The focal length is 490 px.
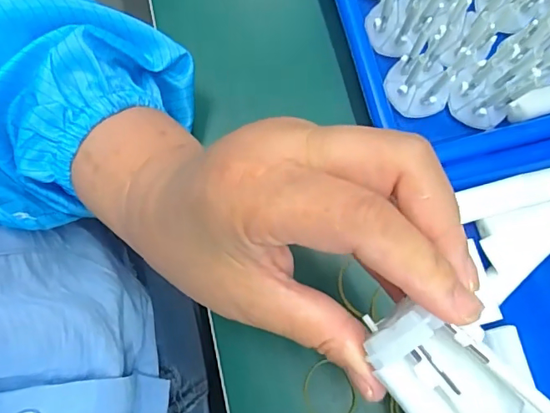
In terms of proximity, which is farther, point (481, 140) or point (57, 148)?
point (481, 140)

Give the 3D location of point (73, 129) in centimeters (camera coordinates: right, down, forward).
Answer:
(-9.2, -3.5, 22.6)

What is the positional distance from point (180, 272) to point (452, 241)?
0.099m

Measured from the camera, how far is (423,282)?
0.458 ft

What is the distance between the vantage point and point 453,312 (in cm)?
14.2

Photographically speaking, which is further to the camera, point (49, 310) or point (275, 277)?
point (49, 310)

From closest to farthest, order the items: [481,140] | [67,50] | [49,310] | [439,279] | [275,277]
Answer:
[439,279], [275,277], [49,310], [67,50], [481,140]

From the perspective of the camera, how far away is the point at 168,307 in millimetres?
341

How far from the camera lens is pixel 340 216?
0.459 ft

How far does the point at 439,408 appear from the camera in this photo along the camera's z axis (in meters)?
0.156

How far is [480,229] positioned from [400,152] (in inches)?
6.03

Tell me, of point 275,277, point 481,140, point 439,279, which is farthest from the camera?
point 481,140

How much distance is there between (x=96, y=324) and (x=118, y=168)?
0.069 m

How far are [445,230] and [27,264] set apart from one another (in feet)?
0.588

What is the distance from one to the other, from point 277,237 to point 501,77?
21.6cm

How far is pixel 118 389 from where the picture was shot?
0.732 ft

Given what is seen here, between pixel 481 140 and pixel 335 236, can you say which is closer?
pixel 335 236

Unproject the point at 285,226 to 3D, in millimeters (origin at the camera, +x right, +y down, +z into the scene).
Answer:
(3, 6, 145)

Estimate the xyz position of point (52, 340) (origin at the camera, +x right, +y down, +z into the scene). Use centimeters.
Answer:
(-8.8, 5.3, 19.4)

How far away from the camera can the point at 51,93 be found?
22.2cm

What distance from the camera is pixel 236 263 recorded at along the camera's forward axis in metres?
0.166

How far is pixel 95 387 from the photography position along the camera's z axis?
21.5 centimetres
